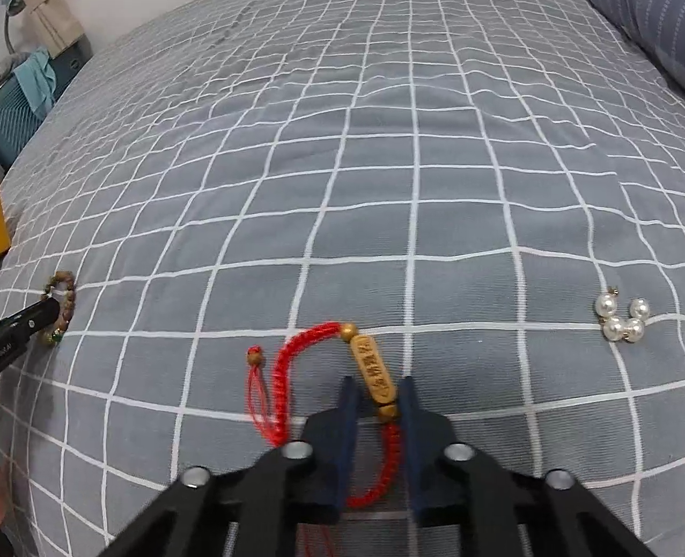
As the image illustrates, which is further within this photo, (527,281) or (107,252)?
(107,252)

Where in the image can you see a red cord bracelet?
(293, 366)

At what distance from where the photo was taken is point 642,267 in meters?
0.122

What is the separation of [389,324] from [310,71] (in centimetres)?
29.2

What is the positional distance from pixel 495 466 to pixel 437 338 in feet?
0.212

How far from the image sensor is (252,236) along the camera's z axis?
17.3 cm

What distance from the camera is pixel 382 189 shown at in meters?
0.178

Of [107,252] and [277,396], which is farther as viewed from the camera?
[107,252]

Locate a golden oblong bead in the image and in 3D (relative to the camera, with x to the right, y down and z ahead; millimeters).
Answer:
(377,379), at (12, 36, 113)

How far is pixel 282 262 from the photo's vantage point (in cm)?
15.9

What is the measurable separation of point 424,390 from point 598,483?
8.4cm

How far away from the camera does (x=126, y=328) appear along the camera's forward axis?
0.156 meters

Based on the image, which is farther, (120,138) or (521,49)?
(120,138)

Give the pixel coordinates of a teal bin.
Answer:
(3,114)

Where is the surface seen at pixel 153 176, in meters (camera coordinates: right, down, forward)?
(-0.162, -0.088, 0.238)

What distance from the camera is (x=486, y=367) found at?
0.115 m

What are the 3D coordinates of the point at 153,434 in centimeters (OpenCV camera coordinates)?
(-8.9, 6.8, 12.0)

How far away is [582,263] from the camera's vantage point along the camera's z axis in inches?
5.14

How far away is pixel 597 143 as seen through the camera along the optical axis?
18.5cm

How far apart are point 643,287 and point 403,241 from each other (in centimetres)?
13.0
